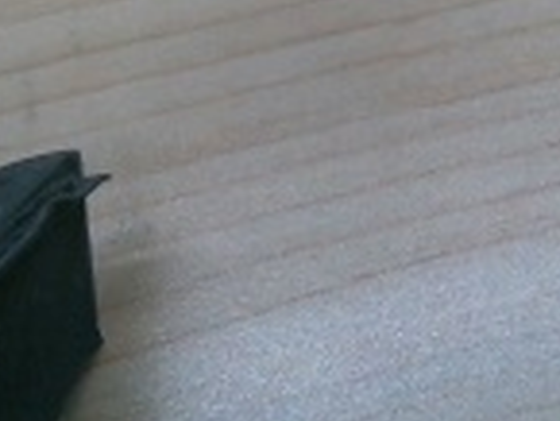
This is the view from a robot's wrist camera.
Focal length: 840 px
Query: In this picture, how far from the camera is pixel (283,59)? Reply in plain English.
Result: 12.4 cm from the camera.
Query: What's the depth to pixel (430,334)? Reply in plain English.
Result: It's about 10.7 cm away.
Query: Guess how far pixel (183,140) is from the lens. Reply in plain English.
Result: It's roughly 12.0 cm from the lens.
